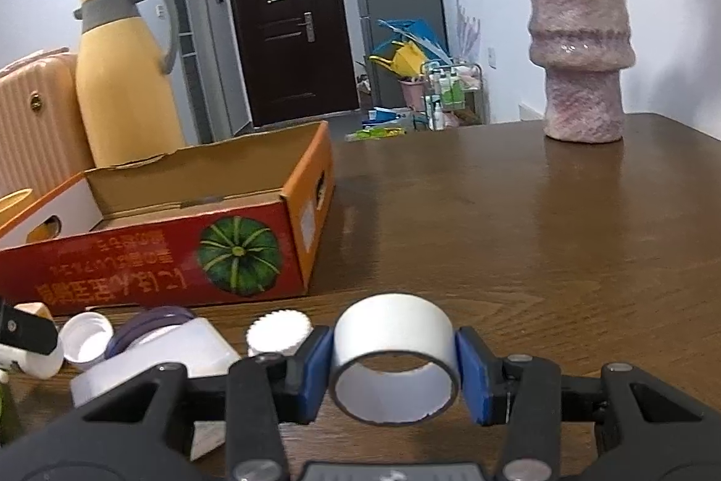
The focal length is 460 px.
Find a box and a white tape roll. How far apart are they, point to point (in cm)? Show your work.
Box: pixel (223, 221), depth ≈ 27.5 cm
White tape roll: pixel (391, 322), depth ≈ 13.0 cm
Difference across the image ≈ 11.1 cm
Depth difference = 27.5 − 13.0 = 14.5 cm
Distance = √(difference across the image² + depth difference²) = √(11.1² + 14.5²) = 18.3 cm
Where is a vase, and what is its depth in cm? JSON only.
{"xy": [579, 20], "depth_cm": 45.6}
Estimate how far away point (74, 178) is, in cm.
46.3
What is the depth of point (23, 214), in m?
0.368
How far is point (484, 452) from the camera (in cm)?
17.4
